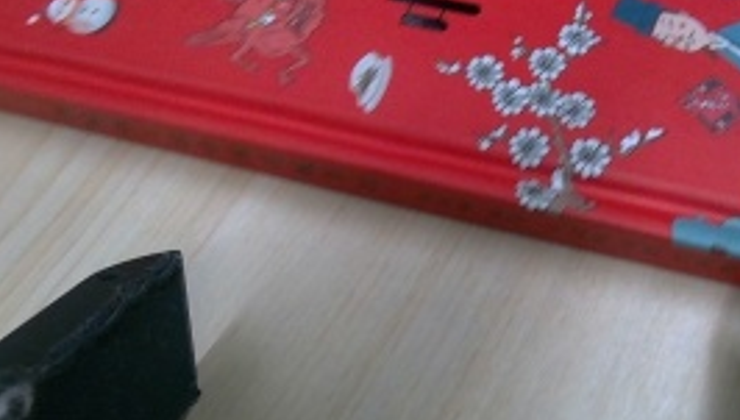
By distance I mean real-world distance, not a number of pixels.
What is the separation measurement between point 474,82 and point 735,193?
0.159 ft

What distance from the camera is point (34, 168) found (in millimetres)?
121

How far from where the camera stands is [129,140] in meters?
0.121

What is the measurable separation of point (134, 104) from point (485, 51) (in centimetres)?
6.4

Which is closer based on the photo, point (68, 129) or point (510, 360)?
point (510, 360)

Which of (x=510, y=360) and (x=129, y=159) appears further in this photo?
(x=129, y=159)

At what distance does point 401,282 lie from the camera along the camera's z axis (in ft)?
0.337

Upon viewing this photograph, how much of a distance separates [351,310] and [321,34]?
0.172 ft

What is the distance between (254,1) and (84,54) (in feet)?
0.108

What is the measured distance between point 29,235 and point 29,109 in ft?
0.086

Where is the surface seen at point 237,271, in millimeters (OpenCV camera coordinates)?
(-22, 11, 107)

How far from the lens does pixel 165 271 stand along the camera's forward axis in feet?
0.260

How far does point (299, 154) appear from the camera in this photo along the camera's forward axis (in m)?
0.107

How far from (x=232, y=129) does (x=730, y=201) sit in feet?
0.280

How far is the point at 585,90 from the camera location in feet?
0.347

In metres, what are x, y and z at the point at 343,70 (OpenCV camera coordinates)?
(-0.004, -0.025, 0.112)

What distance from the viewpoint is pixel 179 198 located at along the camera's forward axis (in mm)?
115

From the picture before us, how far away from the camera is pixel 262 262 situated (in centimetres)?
10.7

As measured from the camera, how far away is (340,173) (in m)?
0.107

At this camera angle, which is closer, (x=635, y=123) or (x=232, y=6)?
(x=635, y=123)

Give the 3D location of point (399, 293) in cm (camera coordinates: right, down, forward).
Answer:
(0.5, 1.4, 10.2)
